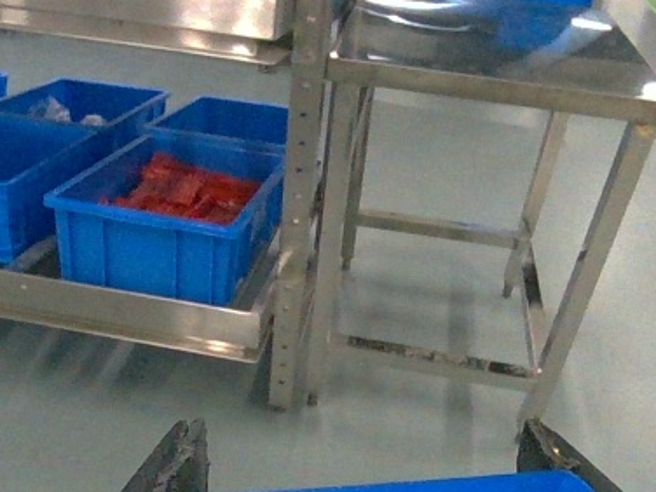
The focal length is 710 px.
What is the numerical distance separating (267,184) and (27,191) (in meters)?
0.451

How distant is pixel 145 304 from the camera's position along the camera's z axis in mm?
1232

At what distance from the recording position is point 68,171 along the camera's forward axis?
144.9cm

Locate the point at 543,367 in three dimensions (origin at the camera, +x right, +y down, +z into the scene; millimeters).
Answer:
(420, 239, 1382)

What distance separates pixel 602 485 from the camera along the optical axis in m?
0.081

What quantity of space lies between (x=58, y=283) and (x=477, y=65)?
81.0cm

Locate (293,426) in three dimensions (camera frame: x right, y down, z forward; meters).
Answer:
(-0.073, 0.387, 1.484)

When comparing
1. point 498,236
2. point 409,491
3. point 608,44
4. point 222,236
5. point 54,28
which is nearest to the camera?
point 409,491

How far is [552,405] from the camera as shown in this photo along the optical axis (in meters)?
1.628

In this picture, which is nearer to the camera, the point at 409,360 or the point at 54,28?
the point at 54,28

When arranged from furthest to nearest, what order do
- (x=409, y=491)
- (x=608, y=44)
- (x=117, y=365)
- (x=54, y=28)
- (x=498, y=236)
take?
1. (x=498, y=236)
2. (x=117, y=365)
3. (x=608, y=44)
4. (x=54, y=28)
5. (x=409, y=491)

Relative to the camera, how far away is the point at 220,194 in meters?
1.530

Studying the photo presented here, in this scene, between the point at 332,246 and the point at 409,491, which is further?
the point at 332,246

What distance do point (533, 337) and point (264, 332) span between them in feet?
1.986

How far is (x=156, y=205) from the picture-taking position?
1465 millimetres

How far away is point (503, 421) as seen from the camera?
5.117ft

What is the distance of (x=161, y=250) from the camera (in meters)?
1.214

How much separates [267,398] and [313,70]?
758 millimetres

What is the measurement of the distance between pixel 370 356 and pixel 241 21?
0.728 meters

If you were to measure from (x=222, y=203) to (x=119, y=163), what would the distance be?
0.227m

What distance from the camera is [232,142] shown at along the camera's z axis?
1.618m

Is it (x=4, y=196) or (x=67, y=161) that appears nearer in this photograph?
(x=4, y=196)

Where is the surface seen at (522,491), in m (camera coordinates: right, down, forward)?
(0.021, 0.027, 0.075)
